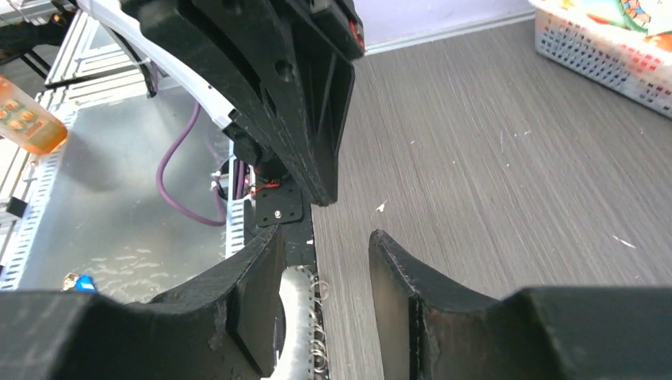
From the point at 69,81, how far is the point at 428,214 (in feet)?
2.701

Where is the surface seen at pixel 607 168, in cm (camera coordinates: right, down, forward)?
(36.9, -3.5, 45.4)

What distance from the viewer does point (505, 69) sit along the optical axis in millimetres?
568

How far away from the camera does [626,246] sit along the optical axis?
40.3 cm

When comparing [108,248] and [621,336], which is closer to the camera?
[621,336]

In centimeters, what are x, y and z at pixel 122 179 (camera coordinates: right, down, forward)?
(-36.3, -2.6, 59.0)

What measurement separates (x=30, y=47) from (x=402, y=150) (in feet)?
5.032

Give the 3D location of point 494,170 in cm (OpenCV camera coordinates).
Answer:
(22.9, -3.3, 48.1)

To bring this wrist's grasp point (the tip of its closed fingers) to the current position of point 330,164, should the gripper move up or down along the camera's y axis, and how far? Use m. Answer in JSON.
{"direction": "up", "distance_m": 0.035}

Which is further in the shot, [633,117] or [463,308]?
[633,117]

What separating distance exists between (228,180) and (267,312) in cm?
46.3

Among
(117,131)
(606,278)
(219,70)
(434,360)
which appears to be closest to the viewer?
(434,360)

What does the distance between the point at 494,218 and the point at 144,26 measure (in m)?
0.437

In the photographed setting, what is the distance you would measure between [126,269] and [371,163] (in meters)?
0.395

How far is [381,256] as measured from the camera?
111mm

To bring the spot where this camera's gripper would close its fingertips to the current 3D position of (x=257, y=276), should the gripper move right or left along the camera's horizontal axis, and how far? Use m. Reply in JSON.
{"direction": "left", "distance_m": 0.018}

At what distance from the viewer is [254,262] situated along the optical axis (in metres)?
0.102

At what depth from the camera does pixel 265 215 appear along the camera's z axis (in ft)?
1.635

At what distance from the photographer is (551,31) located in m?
0.511

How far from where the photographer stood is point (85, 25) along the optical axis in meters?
0.875

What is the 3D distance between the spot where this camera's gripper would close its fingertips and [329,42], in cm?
9.5

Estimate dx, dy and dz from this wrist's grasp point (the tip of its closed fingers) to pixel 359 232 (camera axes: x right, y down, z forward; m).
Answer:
(0.041, 0.034, 0.321)

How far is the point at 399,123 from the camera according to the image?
55.0cm

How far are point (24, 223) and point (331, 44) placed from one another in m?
0.674

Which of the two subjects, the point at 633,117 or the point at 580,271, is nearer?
the point at 580,271

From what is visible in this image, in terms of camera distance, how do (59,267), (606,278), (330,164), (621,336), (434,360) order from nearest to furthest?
(621,336)
(434,360)
(330,164)
(606,278)
(59,267)

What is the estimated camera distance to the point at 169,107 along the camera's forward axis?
2.178ft
